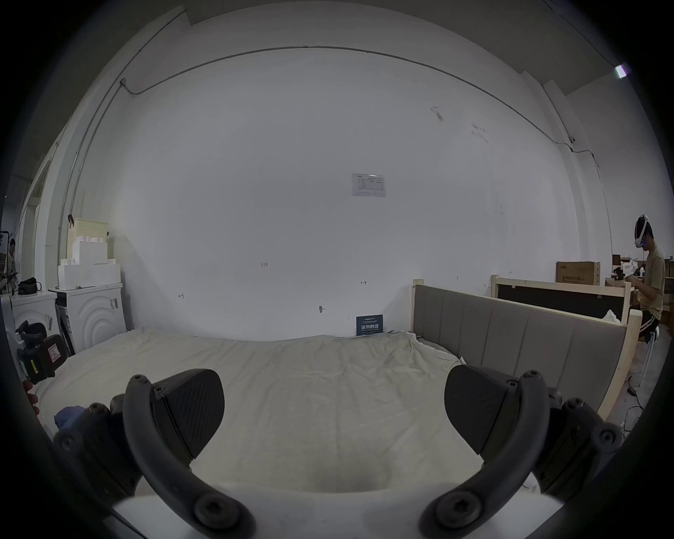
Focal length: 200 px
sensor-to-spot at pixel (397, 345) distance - 953 mm
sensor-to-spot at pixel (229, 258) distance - 1131 mm
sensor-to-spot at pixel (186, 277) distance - 1096 mm
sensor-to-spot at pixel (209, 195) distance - 1100 mm
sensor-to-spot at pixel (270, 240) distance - 1158 mm
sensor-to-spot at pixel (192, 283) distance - 1102 mm
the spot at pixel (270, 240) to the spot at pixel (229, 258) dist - 290 mm
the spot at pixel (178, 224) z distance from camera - 1077 mm
